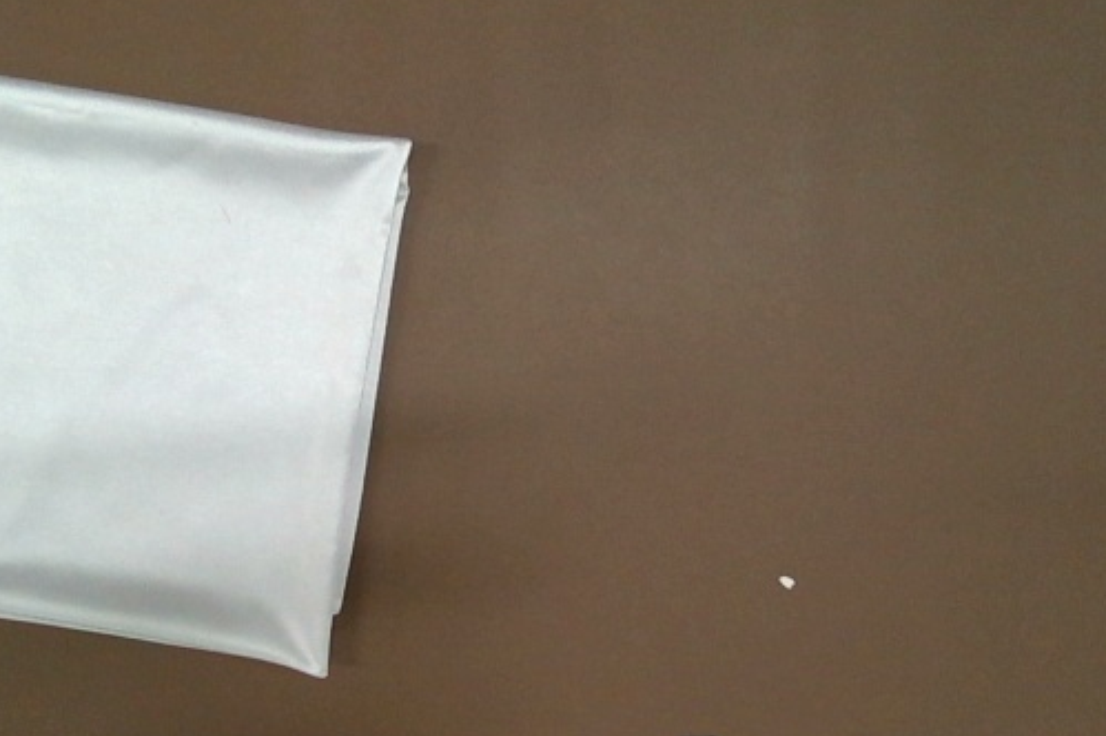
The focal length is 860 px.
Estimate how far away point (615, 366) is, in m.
0.559
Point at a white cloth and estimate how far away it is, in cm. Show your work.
Pixel: (76, 322)
Edges: (9, 617), (93, 94)
Apparent span = √((93 − 9)² + (617 − 94)²) = 530 px
Real span ≈ 34.7 cm
Depth = focal length × real span / apparent span = 860 × 34.7 / 530 = 56.3 cm
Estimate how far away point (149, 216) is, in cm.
54.5
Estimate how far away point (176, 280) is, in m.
0.551
